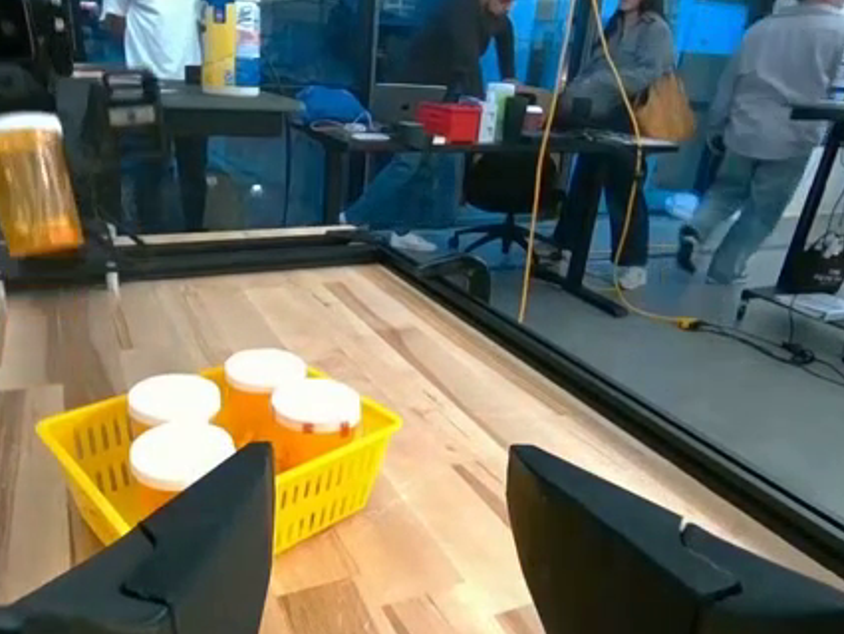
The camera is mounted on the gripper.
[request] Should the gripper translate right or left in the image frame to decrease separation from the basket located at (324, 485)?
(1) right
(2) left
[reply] (2) left
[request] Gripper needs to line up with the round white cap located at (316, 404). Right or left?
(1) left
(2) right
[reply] (1) left
